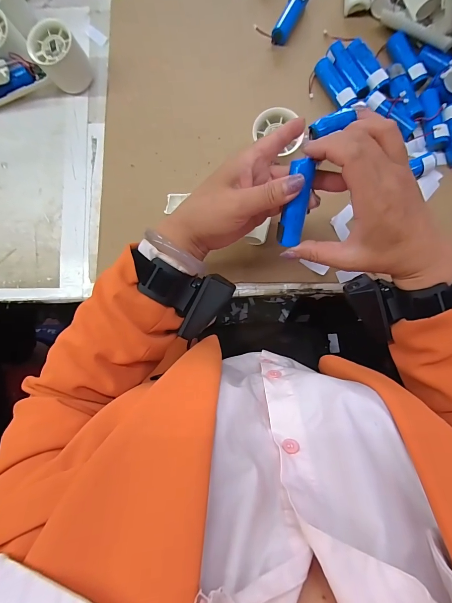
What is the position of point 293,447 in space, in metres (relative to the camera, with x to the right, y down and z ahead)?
(0.048, 0.104, 0.215)

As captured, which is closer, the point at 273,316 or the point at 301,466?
the point at 301,466

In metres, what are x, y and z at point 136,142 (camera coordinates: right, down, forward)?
(-0.119, -0.211, 0.399)

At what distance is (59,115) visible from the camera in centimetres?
40.9

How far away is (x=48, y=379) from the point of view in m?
0.270

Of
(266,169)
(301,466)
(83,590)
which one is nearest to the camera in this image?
(83,590)

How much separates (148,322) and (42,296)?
0.190m

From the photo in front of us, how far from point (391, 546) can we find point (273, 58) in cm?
52.3

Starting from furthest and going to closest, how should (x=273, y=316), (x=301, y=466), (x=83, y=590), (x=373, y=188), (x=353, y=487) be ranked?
(x=273, y=316) → (x=373, y=188) → (x=301, y=466) → (x=353, y=487) → (x=83, y=590)

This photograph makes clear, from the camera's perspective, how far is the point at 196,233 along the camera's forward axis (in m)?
0.263

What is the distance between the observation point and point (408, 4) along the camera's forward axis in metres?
0.377

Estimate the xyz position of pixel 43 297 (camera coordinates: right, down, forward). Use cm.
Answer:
(-22.9, -0.5, 38.0)

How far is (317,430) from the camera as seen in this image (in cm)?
21.6

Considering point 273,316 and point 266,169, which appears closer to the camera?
point 266,169

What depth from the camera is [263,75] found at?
411mm

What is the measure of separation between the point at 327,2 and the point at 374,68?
12.8 centimetres

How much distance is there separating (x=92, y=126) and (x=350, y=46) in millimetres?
353

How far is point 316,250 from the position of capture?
27.1 cm

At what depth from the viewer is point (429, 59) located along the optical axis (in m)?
0.381

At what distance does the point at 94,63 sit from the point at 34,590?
0.542 metres

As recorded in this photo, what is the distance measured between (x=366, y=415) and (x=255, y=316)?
891mm

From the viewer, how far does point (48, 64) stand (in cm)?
36.9

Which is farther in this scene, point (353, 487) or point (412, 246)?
point (412, 246)
